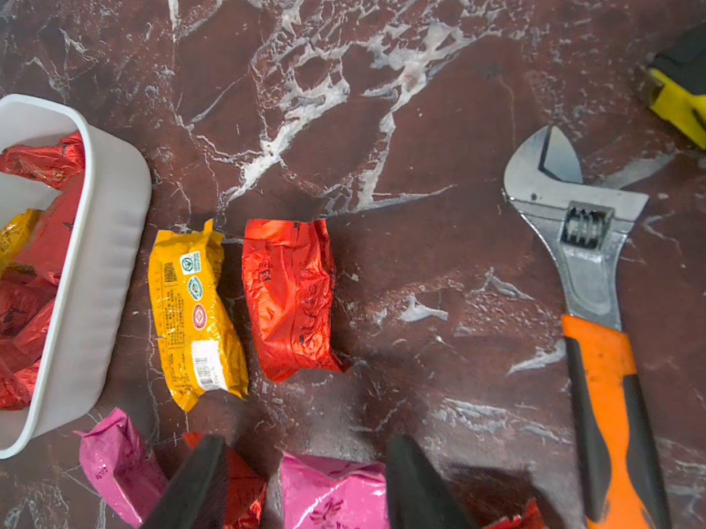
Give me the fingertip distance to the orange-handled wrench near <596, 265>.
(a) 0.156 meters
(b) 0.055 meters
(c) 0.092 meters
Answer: (a) 0.156 meters
